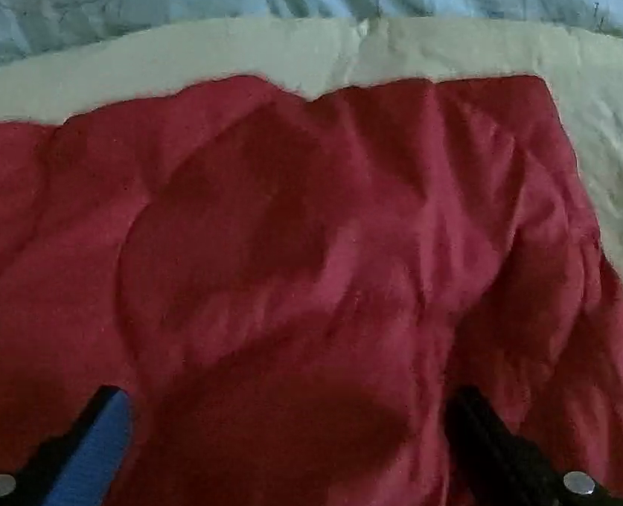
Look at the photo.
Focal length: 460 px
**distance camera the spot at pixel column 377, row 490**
110 mm

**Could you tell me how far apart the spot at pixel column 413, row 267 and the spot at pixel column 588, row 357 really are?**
68 mm

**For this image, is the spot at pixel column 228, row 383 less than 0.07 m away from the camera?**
no

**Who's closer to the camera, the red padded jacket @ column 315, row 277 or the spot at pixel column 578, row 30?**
the red padded jacket @ column 315, row 277

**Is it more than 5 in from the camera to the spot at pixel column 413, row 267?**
yes

